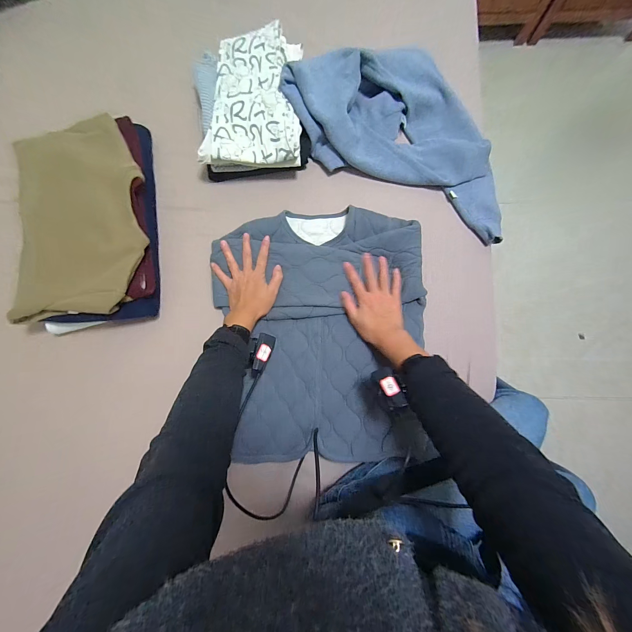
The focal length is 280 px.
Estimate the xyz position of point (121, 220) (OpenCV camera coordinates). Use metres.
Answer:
(-0.360, -0.176, 0.510)

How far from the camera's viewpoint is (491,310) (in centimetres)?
57.6

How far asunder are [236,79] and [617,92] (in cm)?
169.9

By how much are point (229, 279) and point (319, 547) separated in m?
0.44

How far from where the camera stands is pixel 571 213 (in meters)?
1.07

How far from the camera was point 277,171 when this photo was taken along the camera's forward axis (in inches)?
23.74

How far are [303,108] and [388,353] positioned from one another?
1.619 ft

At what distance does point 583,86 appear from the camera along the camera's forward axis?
1.29m

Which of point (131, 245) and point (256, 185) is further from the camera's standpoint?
point (256, 185)

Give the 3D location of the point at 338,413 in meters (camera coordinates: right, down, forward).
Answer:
(0.042, 0.179, 0.505)

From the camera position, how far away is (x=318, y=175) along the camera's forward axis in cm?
59.5

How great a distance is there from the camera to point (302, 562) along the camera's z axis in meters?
0.22

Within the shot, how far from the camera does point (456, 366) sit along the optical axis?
0.55 metres

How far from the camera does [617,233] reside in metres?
1.02

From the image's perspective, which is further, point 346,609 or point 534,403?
point 534,403

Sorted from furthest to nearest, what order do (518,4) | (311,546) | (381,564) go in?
(518,4) > (311,546) > (381,564)

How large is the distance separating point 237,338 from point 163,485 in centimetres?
22.8

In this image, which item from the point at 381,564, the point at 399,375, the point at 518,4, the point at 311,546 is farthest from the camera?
the point at 518,4

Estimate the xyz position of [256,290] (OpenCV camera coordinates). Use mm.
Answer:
(-112, -48, 524)

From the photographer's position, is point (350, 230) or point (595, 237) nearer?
point (350, 230)

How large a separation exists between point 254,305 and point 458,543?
0.46 metres

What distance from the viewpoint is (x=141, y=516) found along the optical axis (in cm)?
22.6

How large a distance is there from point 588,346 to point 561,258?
1.198 feet
